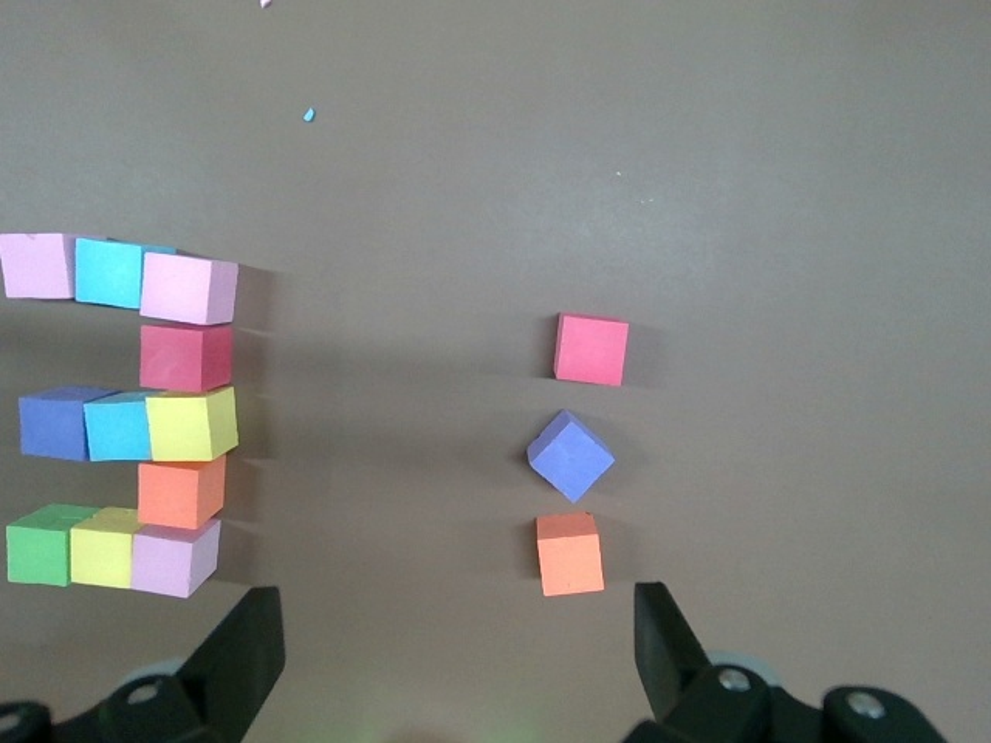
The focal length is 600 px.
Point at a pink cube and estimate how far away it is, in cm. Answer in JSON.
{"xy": [174, 561], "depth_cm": 58.7}
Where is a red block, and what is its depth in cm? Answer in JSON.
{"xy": [183, 356], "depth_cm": 55.4}
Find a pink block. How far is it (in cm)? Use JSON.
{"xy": [590, 355], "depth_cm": 54.9}
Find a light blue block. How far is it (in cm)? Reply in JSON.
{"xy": [565, 455], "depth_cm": 56.4}
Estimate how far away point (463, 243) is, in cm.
59.4
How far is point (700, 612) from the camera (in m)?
0.650
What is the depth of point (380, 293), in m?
0.604
